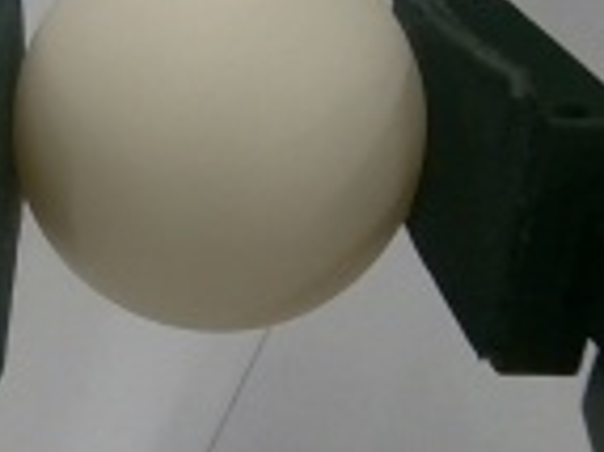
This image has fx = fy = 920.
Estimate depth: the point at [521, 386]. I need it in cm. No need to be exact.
22 cm
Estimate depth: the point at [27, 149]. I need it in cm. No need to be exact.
10 cm
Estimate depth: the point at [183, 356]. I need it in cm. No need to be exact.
20 cm
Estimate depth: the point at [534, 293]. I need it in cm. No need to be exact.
9 cm
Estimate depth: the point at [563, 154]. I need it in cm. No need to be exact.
8 cm
